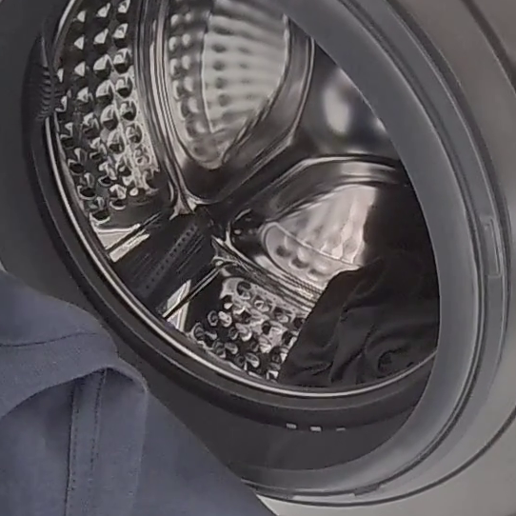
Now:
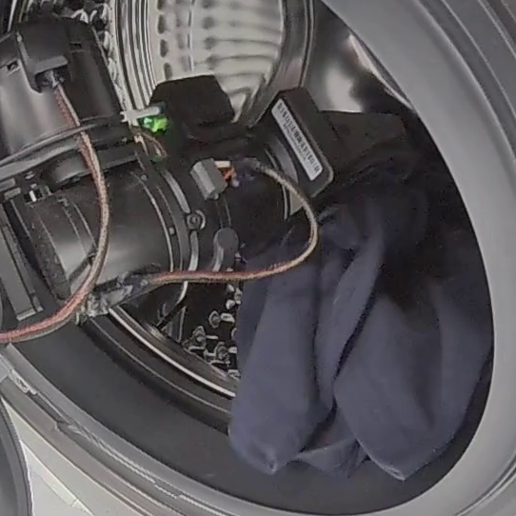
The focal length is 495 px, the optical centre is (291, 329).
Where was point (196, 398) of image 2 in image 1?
[193, 375]
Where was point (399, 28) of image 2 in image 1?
[365, 63]
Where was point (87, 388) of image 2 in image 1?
hidden
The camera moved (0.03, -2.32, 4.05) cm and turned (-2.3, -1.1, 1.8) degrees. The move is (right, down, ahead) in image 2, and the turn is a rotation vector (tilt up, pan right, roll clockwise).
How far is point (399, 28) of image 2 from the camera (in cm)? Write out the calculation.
Match in image 1: (365, 63)
Lens distortion: too large to triangulate
Depth by eye ≈ 8.2 cm
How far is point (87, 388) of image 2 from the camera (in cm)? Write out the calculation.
Match in image 1: hidden, so can't triangulate
Depth by eye ≈ 31.3 cm
